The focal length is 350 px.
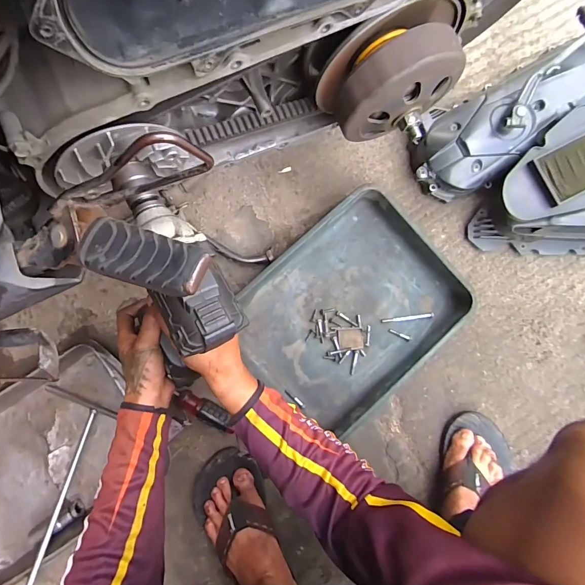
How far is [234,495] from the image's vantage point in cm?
53.4

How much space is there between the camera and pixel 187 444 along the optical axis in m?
0.565

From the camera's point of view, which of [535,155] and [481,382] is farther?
[481,382]

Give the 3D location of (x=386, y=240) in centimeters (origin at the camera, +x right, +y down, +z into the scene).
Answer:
(16.1, -9.0, 60.3)

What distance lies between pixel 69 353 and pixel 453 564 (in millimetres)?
569

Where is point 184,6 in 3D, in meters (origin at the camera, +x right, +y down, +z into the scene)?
(-0.067, -0.176, 0.217)

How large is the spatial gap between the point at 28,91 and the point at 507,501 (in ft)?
1.537

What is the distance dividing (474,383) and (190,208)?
568mm

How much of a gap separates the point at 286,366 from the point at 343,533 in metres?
0.260

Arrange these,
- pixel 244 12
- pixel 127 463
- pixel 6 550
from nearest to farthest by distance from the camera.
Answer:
pixel 244 12
pixel 127 463
pixel 6 550

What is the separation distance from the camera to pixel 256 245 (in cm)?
59.4

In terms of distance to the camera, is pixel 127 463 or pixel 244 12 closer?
pixel 244 12

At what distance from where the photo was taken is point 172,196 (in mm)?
390

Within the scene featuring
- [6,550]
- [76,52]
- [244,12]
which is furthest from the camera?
[6,550]

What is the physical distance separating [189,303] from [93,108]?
15.0 centimetres

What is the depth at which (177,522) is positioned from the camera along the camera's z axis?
555mm

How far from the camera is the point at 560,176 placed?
21.05 inches

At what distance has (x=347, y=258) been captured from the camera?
0.596 meters

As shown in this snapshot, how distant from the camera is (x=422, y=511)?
0.322 meters

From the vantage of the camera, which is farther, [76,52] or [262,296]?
[262,296]

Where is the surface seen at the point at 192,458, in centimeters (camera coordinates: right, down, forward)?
(-16.1, 26.8, 56.3)

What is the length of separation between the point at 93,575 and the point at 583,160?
0.798 meters

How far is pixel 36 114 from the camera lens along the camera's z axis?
249 millimetres
